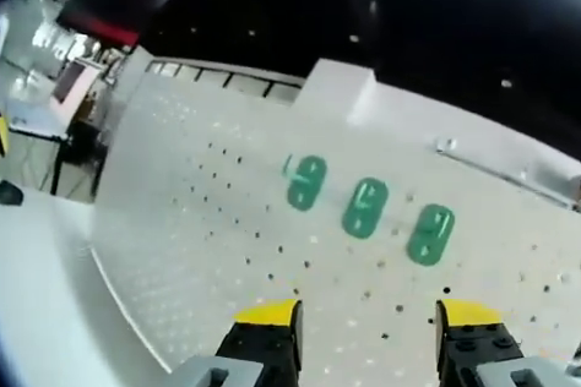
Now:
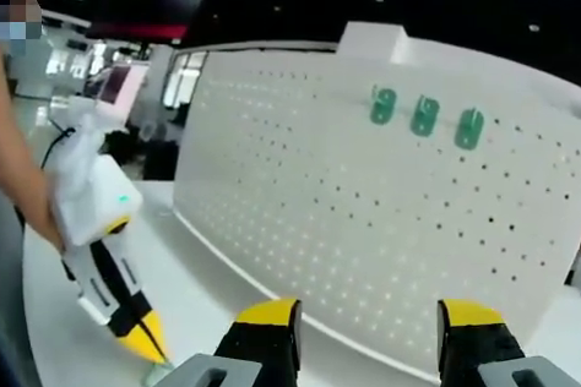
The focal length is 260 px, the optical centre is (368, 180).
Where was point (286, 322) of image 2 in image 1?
on the gripper
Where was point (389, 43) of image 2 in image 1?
[355, 88]
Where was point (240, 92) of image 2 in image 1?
[157, 127]
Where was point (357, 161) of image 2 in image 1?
[265, 258]
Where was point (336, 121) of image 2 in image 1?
[245, 195]
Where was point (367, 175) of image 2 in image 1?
[277, 282]
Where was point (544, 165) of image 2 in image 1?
[537, 291]
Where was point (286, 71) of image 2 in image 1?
[203, 110]
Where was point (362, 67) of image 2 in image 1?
[290, 120]
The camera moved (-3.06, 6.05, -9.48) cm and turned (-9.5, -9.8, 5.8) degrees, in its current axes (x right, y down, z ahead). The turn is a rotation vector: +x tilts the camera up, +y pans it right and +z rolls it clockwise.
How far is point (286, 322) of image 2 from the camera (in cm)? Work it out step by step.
Same point in image 1: it moves with the camera, so can't triangulate
Depth by eye ≈ 8.1 cm
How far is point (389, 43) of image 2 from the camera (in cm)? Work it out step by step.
Same point in image 1: (355, 88)
Lens distortion: too large to triangulate
Depth by eye ≈ 265.2 cm
